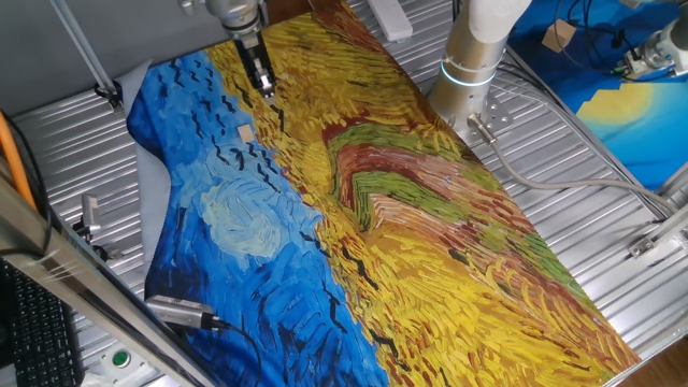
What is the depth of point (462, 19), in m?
0.99
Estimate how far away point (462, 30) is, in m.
1.00
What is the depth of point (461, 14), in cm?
98.9
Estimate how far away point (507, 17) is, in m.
0.94
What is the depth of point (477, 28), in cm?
96.2
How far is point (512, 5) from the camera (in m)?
0.92
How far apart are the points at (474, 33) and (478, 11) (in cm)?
6.5
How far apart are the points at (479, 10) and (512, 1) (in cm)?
5.9
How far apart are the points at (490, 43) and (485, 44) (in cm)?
1.1
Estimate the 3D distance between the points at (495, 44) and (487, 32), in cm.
4.4
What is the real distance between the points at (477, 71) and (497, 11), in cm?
16.2
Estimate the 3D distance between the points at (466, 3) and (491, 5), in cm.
5.7
